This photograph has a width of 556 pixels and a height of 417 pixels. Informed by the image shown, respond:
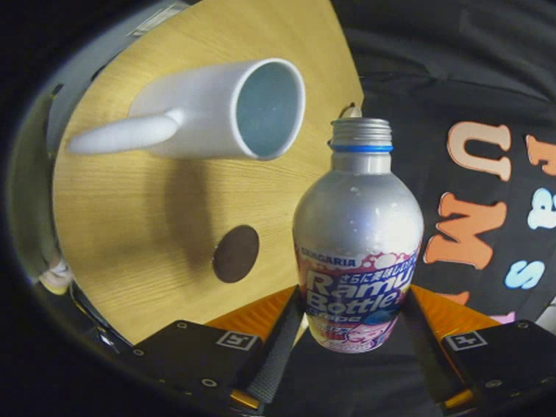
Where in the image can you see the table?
(165, 209)

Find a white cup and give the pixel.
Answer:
(223, 110)

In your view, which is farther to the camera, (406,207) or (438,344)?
(406,207)

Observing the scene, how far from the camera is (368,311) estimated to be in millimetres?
105

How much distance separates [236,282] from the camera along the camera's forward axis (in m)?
0.335

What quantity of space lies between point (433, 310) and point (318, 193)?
3.49 inches

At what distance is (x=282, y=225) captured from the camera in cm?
44.1

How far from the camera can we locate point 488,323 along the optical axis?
0.061 metres

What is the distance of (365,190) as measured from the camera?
0.304 feet

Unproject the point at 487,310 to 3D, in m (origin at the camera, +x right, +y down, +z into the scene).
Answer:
(0.789, 0.512, 0.583)

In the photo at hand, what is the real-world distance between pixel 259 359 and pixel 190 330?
0.112ft

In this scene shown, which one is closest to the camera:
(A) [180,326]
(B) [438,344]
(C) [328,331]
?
(B) [438,344]

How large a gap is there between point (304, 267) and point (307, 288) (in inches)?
0.65

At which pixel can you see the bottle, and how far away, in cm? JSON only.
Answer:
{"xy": [357, 240], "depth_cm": 9.0}

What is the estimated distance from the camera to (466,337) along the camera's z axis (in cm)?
5.5

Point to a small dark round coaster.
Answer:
[236, 254]

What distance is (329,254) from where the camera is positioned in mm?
98

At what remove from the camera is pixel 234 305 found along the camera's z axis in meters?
0.329

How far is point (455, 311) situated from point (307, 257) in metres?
0.082

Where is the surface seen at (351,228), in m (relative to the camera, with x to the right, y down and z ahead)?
(0.029, 0.009, 0.091)
